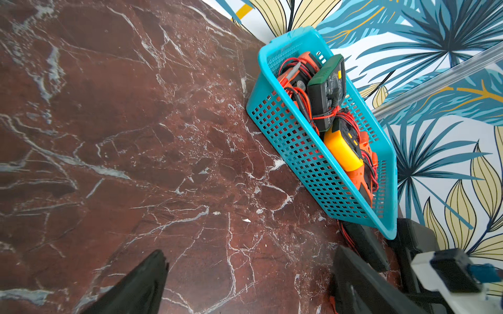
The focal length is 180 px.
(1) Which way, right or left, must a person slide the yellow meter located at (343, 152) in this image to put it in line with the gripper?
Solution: Left
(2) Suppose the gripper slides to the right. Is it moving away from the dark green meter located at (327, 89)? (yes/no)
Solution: No
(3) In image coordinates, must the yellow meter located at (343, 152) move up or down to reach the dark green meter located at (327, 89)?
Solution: Up
